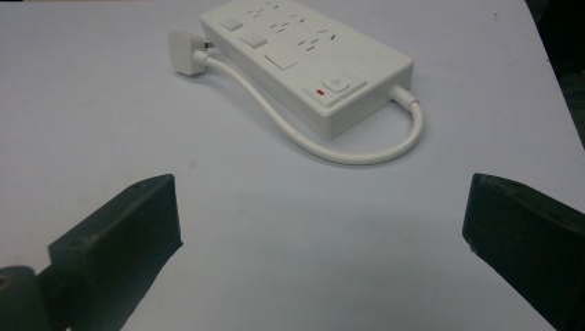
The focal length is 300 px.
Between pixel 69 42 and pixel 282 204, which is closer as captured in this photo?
pixel 282 204

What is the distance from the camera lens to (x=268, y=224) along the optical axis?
0.18 metres

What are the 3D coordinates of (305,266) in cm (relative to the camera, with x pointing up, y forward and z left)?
(-5.3, 15.9, -0.8)

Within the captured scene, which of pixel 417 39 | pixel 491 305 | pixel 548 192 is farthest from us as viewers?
pixel 417 39

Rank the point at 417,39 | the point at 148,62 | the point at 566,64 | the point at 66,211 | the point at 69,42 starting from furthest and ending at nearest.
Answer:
the point at 566,64 > the point at 69,42 > the point at 148,62 > the point at 417,39 > the point at 66,211

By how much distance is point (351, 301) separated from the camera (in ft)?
0.47

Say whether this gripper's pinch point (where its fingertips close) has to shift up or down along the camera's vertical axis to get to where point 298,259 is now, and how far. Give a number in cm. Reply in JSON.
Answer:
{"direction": "down", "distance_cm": 4.2}

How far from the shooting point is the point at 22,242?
0.640 ft

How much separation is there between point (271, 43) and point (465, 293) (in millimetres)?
225

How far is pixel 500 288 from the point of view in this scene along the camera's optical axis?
13.9 cm

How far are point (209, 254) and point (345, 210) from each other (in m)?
0.08

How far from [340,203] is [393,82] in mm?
99

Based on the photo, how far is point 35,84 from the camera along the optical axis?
32.4cm

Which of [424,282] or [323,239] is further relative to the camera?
[323,239]

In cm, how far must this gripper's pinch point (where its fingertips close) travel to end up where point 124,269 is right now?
6.7

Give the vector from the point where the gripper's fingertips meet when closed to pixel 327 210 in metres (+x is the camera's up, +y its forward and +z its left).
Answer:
(-0.018, 0.066, -0.013)

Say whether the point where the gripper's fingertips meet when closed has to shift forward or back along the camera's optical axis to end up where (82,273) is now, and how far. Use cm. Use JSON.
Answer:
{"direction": "back", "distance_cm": 5.6}

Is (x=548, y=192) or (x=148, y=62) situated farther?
(x=148, y=62)

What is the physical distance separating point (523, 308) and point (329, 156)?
0.403ft

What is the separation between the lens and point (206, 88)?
0.895ft

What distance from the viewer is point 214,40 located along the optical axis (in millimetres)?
309

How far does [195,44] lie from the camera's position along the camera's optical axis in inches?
10.47

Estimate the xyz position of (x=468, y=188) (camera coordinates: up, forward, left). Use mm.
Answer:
(-13, 174, -103)

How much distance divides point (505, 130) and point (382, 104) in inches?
3.19

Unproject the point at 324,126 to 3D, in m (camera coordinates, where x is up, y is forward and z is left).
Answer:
(0.027, 0.201, -0.023)

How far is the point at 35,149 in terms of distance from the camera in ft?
0.83

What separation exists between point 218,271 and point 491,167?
0.564 ft
